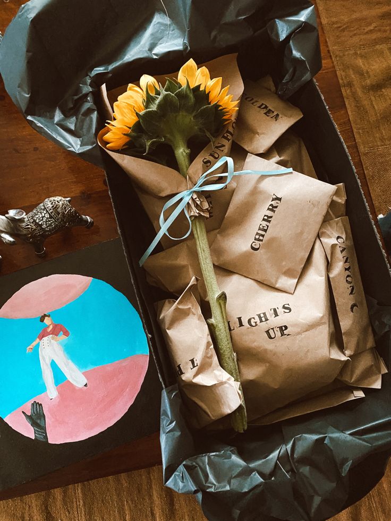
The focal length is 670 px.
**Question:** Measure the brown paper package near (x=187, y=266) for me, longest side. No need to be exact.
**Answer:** About 28 cm.

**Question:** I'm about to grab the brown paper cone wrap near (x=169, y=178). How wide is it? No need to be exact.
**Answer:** About 16 cm.

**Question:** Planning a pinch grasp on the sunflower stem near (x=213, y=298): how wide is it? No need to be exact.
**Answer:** About 2 cm.

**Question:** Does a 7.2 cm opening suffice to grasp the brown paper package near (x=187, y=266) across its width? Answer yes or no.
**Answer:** No.

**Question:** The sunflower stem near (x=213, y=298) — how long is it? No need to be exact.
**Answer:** About 32 cm.

